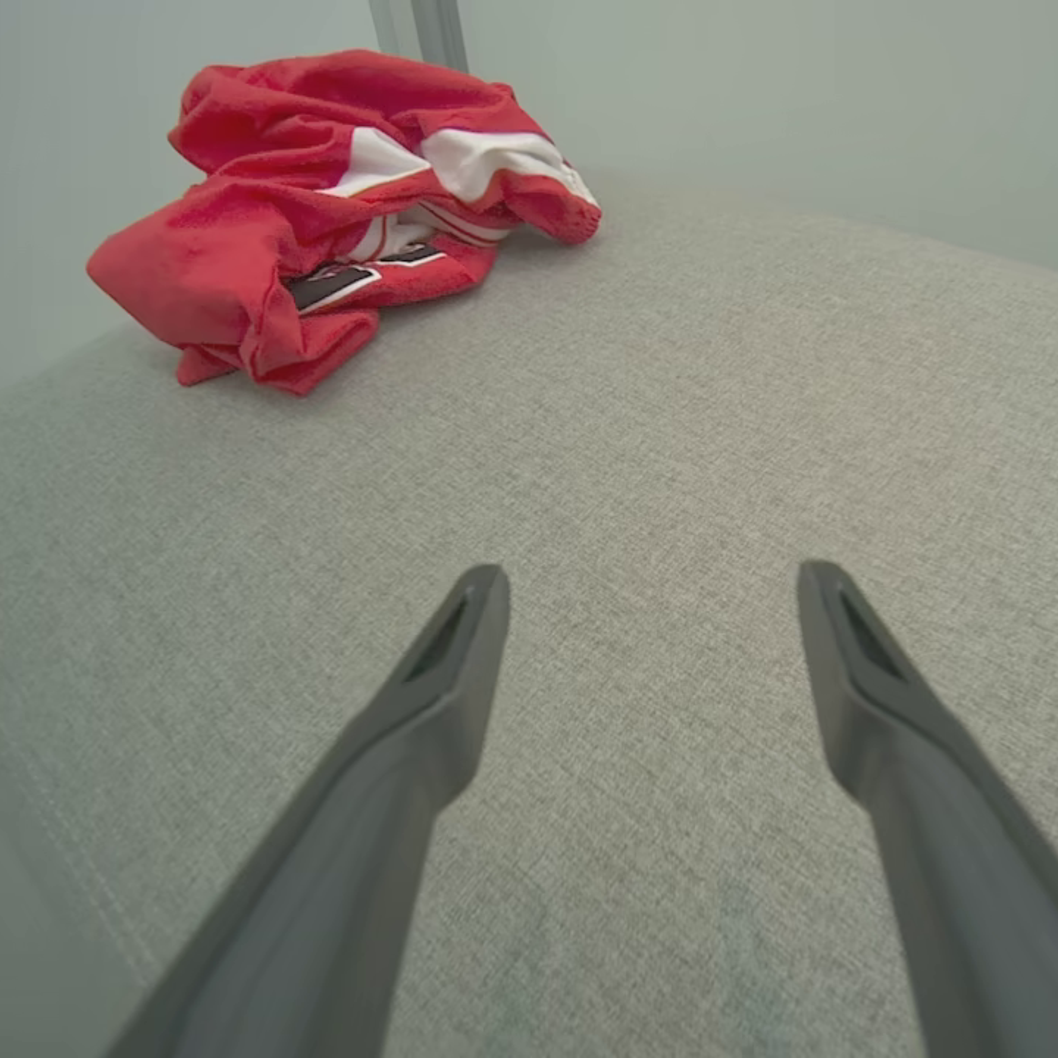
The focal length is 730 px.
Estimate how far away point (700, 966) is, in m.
0.165
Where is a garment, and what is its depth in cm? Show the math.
Pixel: (379, 163)
Edge pixels: (121, 304), (510, 91)
Span in pixels = sqrt((510 - 121)**2 + (304 - 91)**2) = 443 px
True span ~ 20.5 cm
Distance = focal length * true span / span in pixels = 730 * 20.5 / 443 = 33.8 cm
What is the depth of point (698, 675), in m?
0.211
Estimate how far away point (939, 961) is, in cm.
6.3
